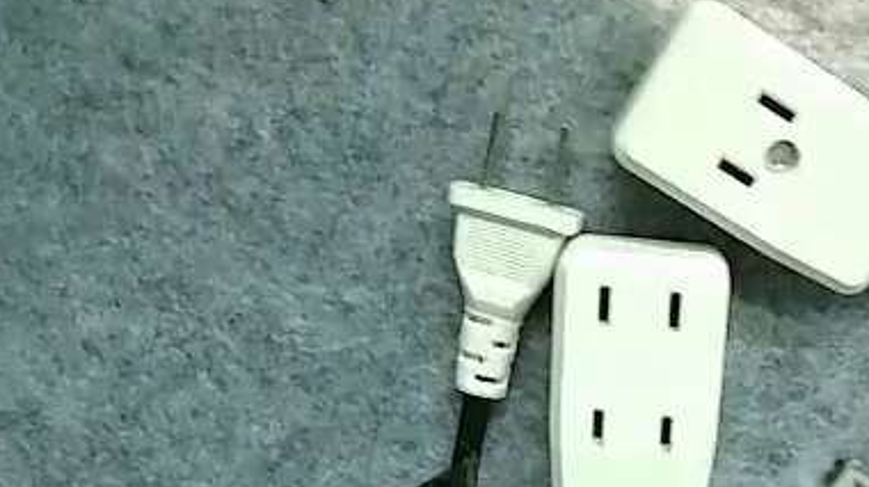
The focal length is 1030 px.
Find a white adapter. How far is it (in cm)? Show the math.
Location: (735, 126)
Edges: (744, 239), (843, 85)
Size in pixels = √((843 − 744)² + (239 − 85)²) = 183 px
Actual size ≈ 2.8 cm
Distance from the camera = focal length × actual size / size in pixels = 1030 × 2.8 / 183 = 15.8 cm
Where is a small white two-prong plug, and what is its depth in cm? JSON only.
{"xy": [511, 234], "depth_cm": 18.7}
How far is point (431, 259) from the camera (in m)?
0.199
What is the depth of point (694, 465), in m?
0.181
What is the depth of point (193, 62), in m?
0.200
